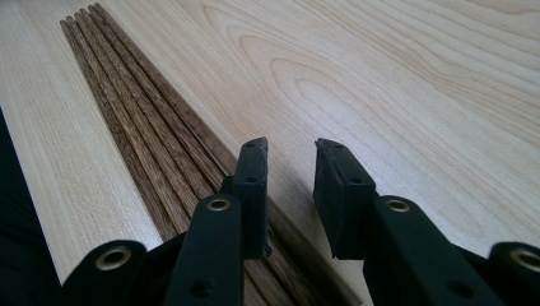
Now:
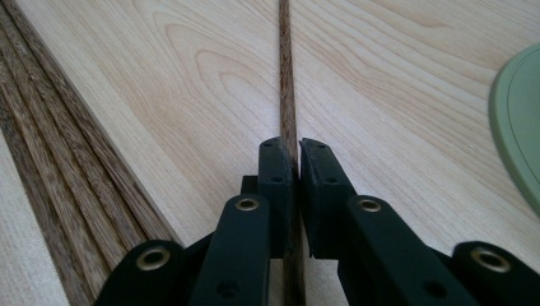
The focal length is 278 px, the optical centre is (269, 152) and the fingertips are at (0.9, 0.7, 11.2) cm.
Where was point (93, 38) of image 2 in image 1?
[177, 55]
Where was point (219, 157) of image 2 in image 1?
[304, 161]
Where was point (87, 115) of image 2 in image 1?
[182, 124]
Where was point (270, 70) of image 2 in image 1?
[344, 74]
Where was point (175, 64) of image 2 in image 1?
[252, 74]
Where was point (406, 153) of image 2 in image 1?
[500, 153]
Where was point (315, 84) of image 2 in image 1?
[391, 86]
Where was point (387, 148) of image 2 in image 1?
[477, 148]
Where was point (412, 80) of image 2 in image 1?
[499, 75]
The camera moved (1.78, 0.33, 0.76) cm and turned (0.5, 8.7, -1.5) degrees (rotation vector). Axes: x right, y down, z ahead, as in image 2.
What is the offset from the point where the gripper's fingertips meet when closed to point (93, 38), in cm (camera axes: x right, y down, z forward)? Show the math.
Match in image 1: (177, 55)
Lens distortion: small
Corrected for the turn = (177, 55) rotated by (-0.5, -8.7, 1.5) degrees = (130, 48)
Shift in x = 130 - 93 = 37 px
Pixels from centre = 130 - 269 = -139 px
Depth = (focal length * move right - pixels from centre * move ahead) / shift = (278 * 1.78 - (-139) * 0.76) / 37 = (494.84 - (-105.64)) / 37 = 600.48 / 37 = 16.2 cm
Right of the camera ~ -10.4 cm
Down from the camera ~ -6.7 cm
From the fingertips = (right, down, depth) - fingertips = (-10.4, -6.7, 16.2) - (0.9, 0.7, 11.2) = (-11.3, -7.4, 5.0) cm
Between the fingers? no
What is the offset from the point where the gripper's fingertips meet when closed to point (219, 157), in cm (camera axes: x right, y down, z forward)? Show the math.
Match in image 1: (304, 161)
Lens distortion: small
Corrected for the turn = (304, 161) rotated by (-0.5, -8.7, 1.5) degrees = (261, 164)
Shift in x = 261 - 219 = 42 px
Pixels from centre = 261 - 269 = -8 px
Depth = (focal length * move right - pixels from centre * move ahead) / shift = (278 * 1.78 - (-8) * 0.76) / 42 = (494.84 - (-6.08)) / 42 = 500.92 / 42 = 11.9 cm
Right of the camera = (x - centre x) * depth / focal length = (219 - 269) * 11.9 / 278 = -2.1 cm
Down from the camera = (y - centre y) * depth / focal length = (157 - 152) * 11.9 / 278 = 0.2 cm
From the fingertips = (right, down, depth) - fingertips = (-2.1, 0.2, 11.9) - (0.9, 0.7, 11.2) = (-3.0, -0.5, 0.7) cm
Between the fingers? maybe
